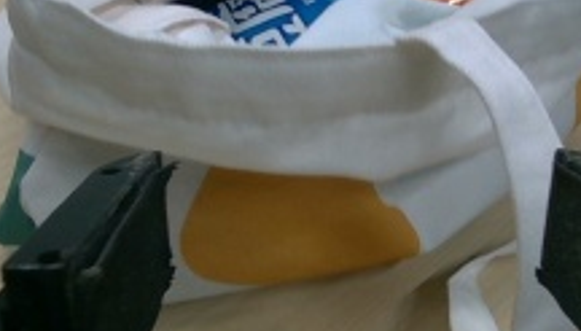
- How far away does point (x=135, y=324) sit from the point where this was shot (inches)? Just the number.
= 3.3
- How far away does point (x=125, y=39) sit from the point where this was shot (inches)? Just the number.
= 5.7
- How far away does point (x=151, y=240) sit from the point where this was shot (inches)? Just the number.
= 3.6
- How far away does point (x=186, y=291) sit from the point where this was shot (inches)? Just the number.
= 9.6
